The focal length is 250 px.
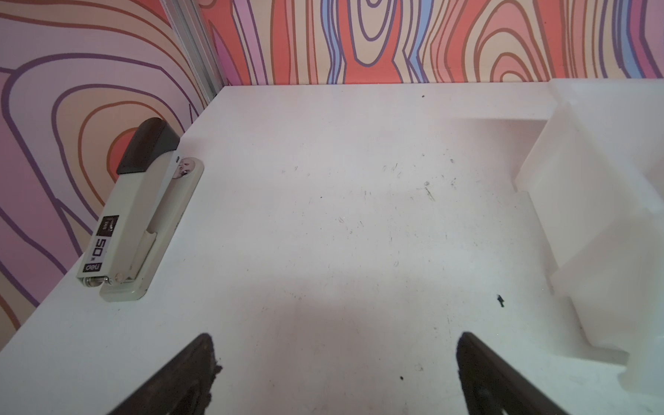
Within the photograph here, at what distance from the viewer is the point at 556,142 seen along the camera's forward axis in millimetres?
174

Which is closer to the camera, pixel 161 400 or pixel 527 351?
pixel 161 400

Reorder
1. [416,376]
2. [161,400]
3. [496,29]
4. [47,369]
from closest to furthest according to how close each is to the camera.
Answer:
[161,400] → [416,376] → [47,369] → [496,29]

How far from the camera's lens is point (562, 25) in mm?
327

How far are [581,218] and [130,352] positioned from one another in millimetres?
306

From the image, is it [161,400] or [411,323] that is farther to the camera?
[411,323]

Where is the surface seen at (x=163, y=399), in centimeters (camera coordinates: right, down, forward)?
(-4.6, 4.9, 6.9)

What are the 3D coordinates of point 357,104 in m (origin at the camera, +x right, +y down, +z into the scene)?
(0.036, -0.132, 0.344)

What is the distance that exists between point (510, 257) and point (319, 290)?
0.477 ft

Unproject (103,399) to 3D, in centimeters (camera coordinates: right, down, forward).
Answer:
(-14.1, 11.1, 15.7)

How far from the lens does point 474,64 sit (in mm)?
374

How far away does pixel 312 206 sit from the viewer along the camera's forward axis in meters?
0.238

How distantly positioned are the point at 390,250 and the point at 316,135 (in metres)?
0.171

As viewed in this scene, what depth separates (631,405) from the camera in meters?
0.130

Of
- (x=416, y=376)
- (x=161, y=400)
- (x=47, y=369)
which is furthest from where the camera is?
(x=47, y=369)

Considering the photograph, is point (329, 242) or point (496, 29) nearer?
point (329, 242)

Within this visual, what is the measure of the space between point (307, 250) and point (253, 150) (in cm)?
15.3

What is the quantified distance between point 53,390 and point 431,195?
0.305m

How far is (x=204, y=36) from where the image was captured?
405 millimetres

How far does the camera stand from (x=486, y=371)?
75 mm

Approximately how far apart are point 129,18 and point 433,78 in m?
0.421

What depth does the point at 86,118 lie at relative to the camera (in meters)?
0.273

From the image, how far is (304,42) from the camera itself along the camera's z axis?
0.392 m
